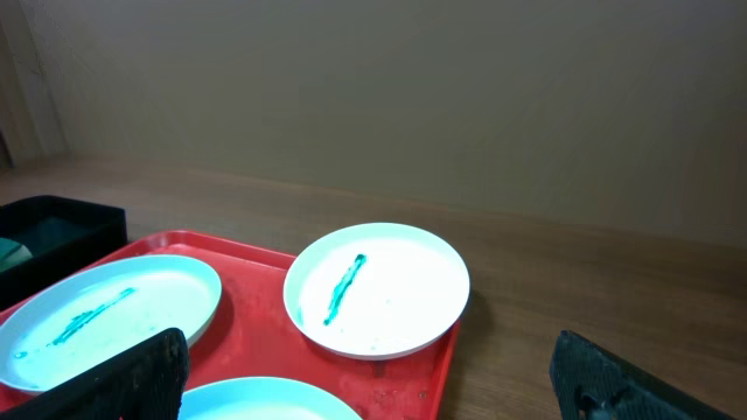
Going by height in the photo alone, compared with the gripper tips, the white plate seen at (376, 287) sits higher.
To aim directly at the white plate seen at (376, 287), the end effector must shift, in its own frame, down.
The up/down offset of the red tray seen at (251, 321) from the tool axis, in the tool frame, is 182 mm down.
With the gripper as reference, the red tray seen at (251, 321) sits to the left.
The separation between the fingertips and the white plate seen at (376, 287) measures 304 mm.
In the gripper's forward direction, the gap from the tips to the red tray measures 217 mm.
